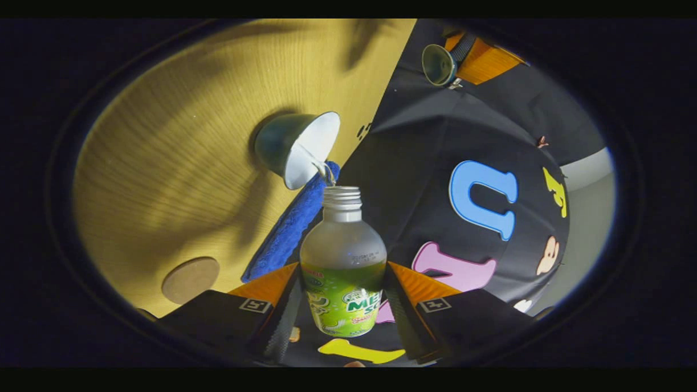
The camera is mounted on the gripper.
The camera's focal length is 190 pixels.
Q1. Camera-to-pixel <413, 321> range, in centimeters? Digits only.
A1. 6.3

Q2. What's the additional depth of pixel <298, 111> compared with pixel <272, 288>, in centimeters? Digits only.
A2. 6.3

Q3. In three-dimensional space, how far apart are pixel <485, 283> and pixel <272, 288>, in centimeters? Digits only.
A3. 52.7

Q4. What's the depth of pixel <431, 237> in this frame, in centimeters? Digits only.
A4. 41.1

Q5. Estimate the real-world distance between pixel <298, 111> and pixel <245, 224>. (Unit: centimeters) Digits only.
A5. 15.2

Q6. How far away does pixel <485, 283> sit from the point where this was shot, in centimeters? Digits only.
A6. 33.4

